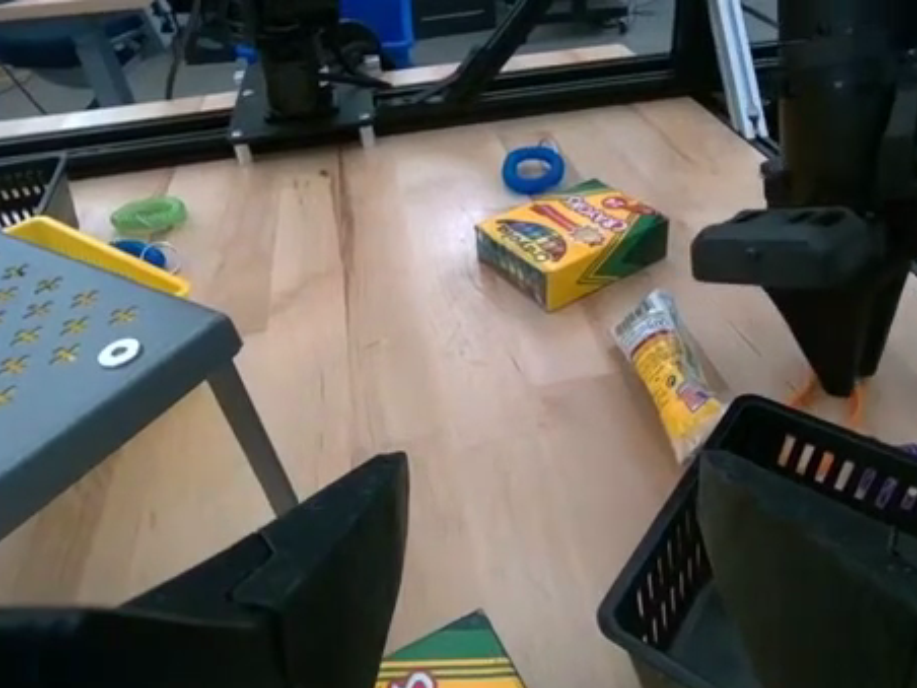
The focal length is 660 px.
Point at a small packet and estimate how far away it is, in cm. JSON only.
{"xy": [668, 370], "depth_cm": 29.7}
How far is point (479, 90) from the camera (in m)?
0.591
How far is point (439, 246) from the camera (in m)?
0.440
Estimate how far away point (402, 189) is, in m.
0.508
